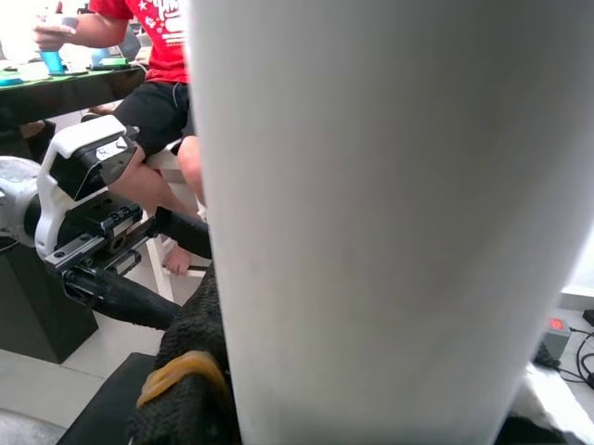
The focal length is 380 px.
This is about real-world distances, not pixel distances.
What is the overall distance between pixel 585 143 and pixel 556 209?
0.011m

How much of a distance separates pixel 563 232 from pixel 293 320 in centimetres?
4.7

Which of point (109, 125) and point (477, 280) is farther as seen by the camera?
point (109, 125)

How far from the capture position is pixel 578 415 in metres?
0.072

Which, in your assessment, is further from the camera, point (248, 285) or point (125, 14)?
point (125, 14)

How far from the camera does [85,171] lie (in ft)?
0.692

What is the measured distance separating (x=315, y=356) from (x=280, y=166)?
3.2 cm

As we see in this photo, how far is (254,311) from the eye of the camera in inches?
2.49

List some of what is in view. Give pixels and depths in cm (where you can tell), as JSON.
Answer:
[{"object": "red shirt", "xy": [168, 47]}, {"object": "leg", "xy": [390, 223], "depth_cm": 5.8}]

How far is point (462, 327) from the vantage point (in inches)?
2.53

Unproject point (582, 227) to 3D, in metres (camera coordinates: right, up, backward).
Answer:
(0.048, -0.002, -0.063)

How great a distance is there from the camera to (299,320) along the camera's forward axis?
0.198 feet

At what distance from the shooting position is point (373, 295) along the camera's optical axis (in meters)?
0.062

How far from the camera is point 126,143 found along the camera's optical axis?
0.780 feet

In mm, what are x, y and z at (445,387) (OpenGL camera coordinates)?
(26, -31, -66)

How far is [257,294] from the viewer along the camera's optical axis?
0.063 meters

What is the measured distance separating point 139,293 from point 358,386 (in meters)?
0.190

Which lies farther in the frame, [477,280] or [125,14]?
[125,14]
